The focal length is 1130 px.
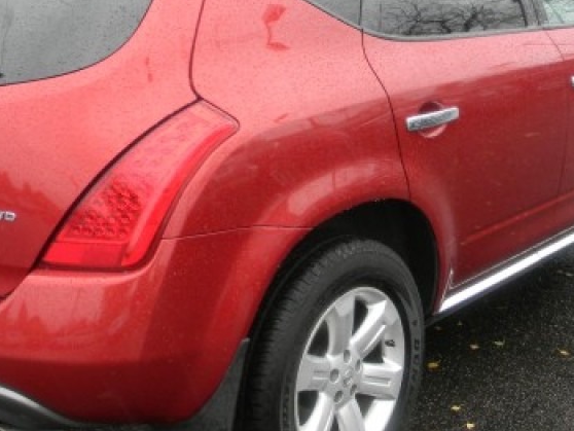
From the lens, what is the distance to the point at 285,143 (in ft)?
9.55

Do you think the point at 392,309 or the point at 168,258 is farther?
the point at 392,309

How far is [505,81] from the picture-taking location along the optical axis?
3764mm

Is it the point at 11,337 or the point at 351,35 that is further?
the point at 351,35

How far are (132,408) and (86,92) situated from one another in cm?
78

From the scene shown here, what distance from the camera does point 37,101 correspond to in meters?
2.77

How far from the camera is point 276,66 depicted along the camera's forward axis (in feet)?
9.86

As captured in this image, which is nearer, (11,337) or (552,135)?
(11,337)

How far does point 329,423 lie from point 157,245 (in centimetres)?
84

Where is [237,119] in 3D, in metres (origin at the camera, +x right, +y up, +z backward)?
(-0.12, 0.24, -2.82)

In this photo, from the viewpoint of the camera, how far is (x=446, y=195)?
3.55 metres

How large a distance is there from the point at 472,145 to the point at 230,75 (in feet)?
3.44

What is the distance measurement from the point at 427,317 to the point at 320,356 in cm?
67

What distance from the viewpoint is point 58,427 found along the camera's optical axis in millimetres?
2831

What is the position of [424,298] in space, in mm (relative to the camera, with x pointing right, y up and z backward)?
(442, -268, -3685)

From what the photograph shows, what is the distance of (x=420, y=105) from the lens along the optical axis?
3391 mm

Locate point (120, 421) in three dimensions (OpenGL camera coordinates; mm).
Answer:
(-411, -509, -2817)

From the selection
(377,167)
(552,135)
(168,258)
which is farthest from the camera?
(552,135)

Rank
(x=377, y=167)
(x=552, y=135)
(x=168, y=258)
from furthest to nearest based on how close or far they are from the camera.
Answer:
(x=552, y=135)
(x=377, y=167)
(x=168, y=258)

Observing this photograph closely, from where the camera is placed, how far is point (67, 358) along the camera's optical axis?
8.79ft

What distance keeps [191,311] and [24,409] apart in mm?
475

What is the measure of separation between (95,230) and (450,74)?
1.37m

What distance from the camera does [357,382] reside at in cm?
329
